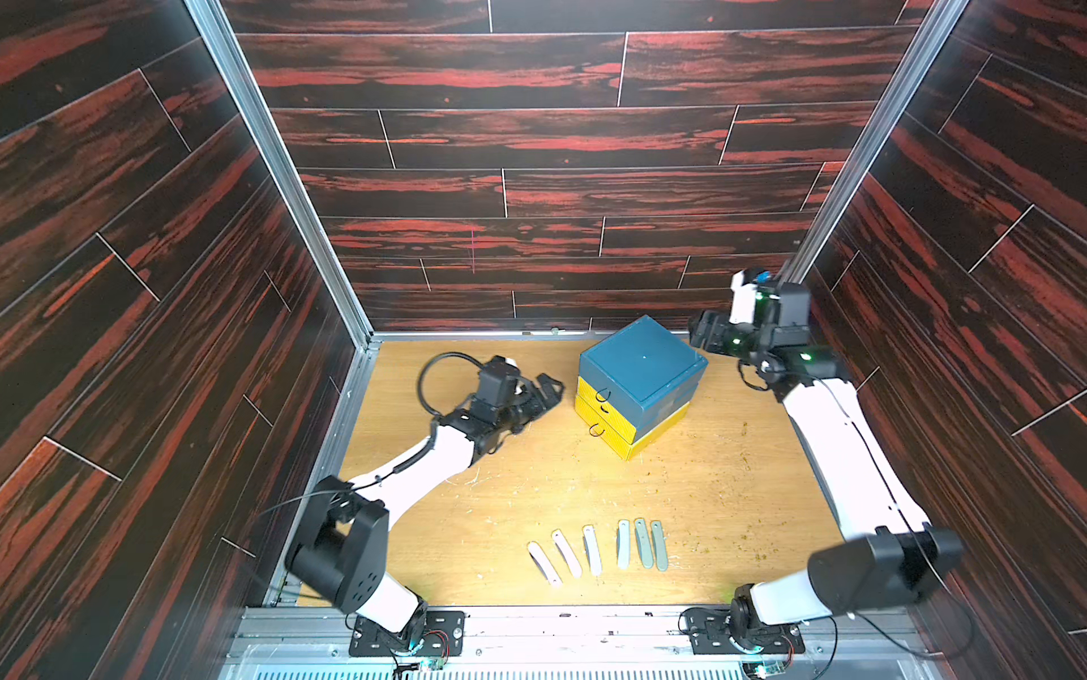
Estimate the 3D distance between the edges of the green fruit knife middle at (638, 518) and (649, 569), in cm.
9.8
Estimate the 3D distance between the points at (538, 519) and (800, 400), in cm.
57.4
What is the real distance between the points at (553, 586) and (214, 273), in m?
0.828
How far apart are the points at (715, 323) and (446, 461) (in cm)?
48.1
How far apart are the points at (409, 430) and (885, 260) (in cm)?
108.0
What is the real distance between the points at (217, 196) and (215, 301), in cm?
17.9
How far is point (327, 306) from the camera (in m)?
1.091
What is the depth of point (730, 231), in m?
0.981
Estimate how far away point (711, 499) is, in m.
0.922
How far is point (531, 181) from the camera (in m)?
0.890
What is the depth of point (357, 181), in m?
0.896
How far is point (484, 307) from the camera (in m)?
1.192
